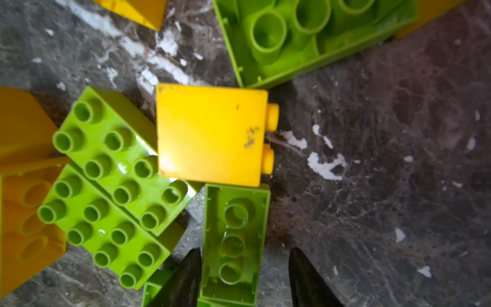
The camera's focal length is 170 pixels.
1. Please give the three-axis offset from the jaws to the lime green brick near [236, 206]. Report lengths in centimetres. Leave out the unit. Use signs: + is right and down and forward.
(-0.4, -2.7, 0.7)
